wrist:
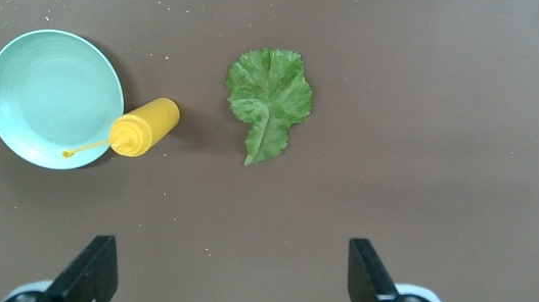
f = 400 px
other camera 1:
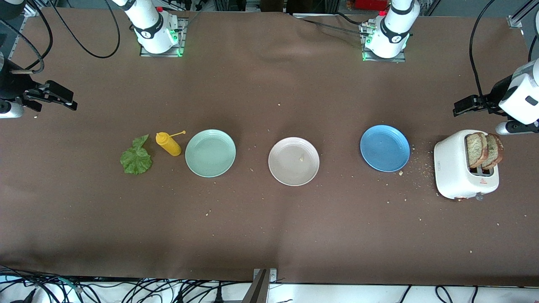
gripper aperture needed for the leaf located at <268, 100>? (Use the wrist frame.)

roughly 11.1 cm

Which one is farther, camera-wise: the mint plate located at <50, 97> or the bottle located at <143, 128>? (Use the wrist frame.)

The mint plate is the farther one.

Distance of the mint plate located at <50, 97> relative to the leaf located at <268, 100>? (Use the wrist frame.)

It comes to 31.7 cm.

